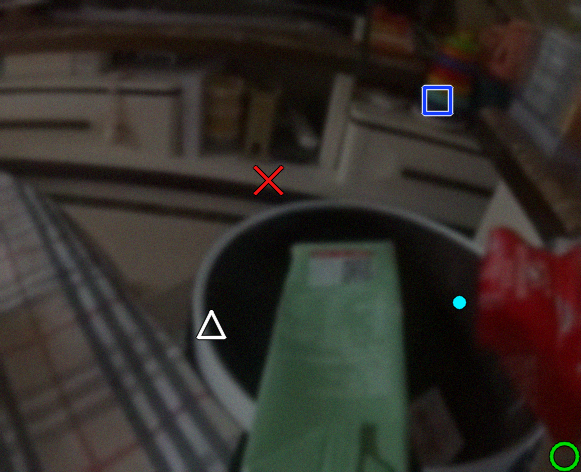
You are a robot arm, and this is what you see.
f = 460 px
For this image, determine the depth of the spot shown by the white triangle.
Around 8.4 inches
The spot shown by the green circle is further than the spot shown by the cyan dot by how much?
Around 8.9 inches
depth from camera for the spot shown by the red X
Around 46.6 inches
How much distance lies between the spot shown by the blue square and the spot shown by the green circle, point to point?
Around 32.9 inches
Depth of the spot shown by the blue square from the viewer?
Around 41.9 inches
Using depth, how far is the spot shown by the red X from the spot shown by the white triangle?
Around 38.8 inches
